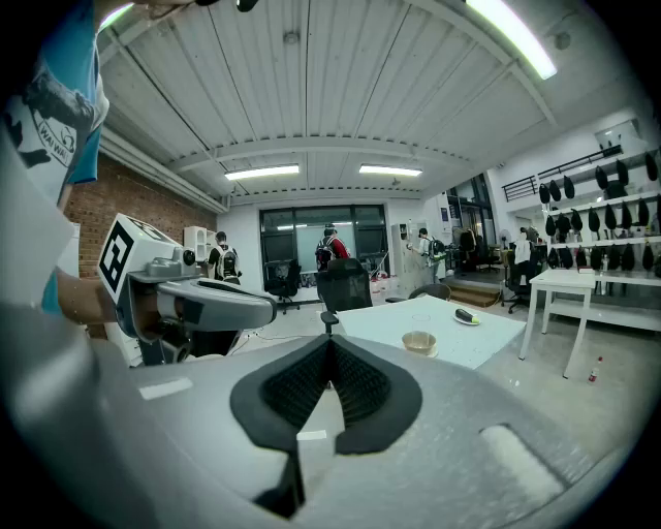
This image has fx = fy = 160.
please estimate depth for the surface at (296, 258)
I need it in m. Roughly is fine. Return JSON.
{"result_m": 4.0}
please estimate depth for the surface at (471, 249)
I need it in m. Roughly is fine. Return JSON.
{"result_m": 4.1}
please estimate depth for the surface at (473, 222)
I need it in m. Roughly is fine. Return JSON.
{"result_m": 4.3}
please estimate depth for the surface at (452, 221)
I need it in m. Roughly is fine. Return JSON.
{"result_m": 4.3}
